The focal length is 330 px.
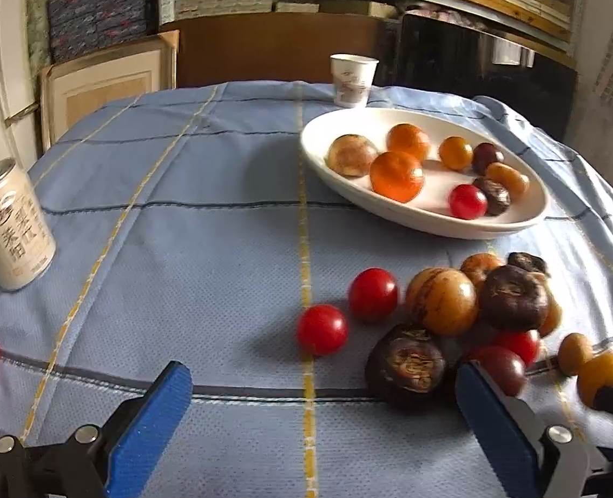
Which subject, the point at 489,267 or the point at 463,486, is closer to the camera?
the point at 463,486

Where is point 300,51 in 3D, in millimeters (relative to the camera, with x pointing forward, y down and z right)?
(1154, -787, -34)

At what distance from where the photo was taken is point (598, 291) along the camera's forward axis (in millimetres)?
216

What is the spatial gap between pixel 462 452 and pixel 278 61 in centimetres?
135.8

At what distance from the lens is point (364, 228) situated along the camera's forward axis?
0.842 ft

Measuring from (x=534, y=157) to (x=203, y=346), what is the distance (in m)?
0.50

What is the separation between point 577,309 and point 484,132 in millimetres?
399

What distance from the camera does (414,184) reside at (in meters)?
0.25

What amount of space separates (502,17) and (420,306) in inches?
64.05

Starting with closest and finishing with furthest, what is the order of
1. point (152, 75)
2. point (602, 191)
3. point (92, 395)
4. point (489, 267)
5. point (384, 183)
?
point (92, 395) < point (489, 267) < point (384, 183) < point (602, 191) < point (152, 75)

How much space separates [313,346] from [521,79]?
157.2 centimetres

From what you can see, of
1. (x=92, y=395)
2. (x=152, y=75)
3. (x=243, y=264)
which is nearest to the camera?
(x=92, y=395)

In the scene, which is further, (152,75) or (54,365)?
(152,75)

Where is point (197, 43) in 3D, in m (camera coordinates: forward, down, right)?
(1.087, -0.819, -0.438)

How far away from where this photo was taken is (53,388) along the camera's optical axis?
5.52 inches

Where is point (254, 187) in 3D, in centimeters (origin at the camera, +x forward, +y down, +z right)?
(29.6, -5.6, -4.8)

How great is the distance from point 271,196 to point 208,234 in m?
0.07

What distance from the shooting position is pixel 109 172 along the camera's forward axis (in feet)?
1.06

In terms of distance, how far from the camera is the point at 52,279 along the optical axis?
0.20 meters

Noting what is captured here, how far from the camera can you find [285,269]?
0.22 m

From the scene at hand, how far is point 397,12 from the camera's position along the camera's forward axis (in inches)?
45.74

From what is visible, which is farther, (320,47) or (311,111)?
(320,47)

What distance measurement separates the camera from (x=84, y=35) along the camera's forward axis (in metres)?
1.00
